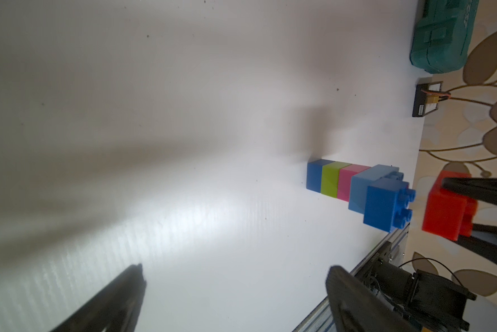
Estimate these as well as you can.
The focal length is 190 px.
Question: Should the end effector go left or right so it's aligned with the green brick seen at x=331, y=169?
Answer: right

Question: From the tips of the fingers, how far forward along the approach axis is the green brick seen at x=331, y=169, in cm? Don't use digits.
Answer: twelve centimetres

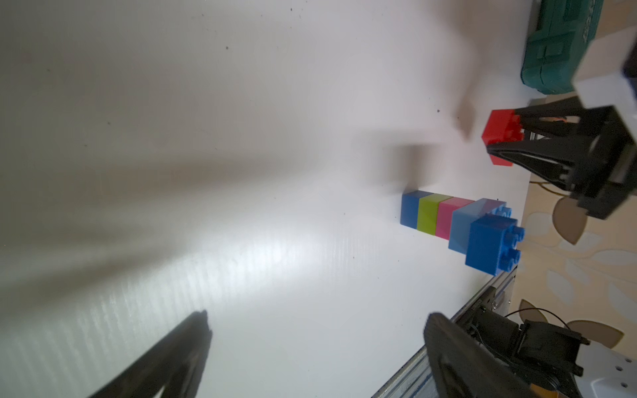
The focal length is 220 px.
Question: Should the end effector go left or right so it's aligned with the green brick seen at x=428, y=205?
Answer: right

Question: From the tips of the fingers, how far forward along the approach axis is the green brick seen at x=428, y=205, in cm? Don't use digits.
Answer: twelve centimetres

